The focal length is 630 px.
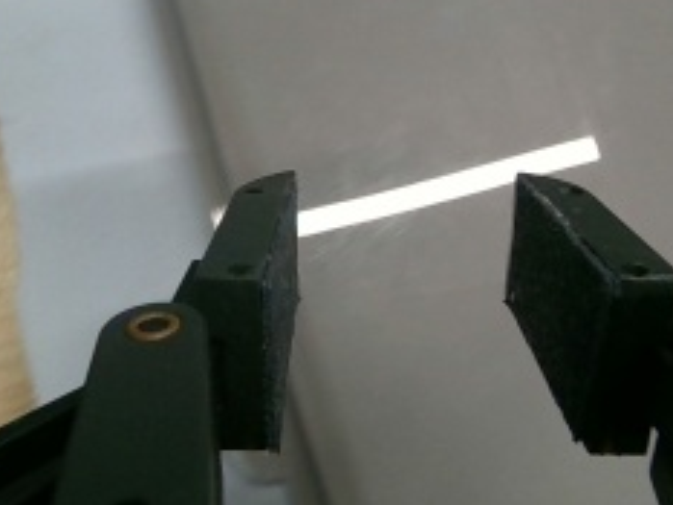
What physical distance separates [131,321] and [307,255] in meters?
0.060

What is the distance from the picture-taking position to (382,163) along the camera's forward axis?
0.452 ft

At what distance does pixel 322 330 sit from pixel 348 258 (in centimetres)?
1.6

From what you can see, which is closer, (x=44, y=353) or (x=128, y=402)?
(x=128, y=402)

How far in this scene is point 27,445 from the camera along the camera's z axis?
6.6cm

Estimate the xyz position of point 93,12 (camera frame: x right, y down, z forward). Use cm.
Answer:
(-5.2, -5.2, 13.2)

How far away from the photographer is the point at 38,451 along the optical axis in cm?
6.6

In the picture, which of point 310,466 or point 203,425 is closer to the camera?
point 203,425

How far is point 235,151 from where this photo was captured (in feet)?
0.428

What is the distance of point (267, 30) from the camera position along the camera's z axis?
139 mm

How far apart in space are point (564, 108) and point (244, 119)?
0.265 ft

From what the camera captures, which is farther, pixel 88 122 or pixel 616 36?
pixel 616 36

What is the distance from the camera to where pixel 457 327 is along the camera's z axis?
0.432ft

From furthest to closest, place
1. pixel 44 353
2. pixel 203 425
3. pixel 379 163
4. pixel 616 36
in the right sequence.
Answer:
pixel 616 36, pixel 379 163, pixel 44 353, pixel 203 425

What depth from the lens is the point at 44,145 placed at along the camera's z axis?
0.410 ft

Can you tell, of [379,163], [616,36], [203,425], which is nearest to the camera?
[203,425]

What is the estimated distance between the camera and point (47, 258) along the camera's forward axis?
121mm

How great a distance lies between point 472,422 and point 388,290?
3.1 cm

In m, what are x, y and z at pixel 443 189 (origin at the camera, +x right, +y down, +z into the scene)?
(0.024, -0.014, 0.140)

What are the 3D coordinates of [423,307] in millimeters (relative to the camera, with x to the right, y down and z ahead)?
(18, 11, 131)

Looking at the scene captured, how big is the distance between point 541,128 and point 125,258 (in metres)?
0.101

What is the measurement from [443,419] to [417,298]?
0.081ft

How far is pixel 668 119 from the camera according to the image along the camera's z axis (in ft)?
0.535
